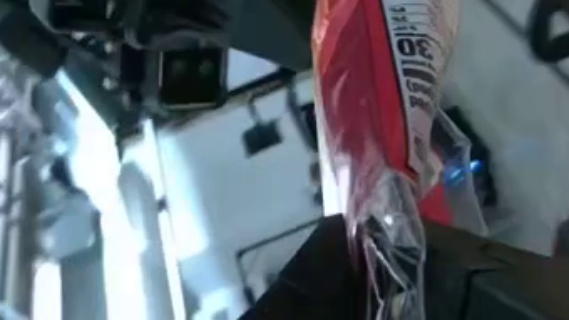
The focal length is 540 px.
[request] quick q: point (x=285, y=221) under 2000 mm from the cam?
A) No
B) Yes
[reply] A
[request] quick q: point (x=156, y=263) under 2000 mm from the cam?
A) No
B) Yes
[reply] A
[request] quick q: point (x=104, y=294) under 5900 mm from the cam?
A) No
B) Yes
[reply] B
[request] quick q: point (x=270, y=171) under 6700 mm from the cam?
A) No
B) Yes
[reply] B
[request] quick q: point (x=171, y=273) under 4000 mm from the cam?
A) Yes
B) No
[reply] A
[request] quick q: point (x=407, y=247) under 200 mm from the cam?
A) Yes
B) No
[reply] A
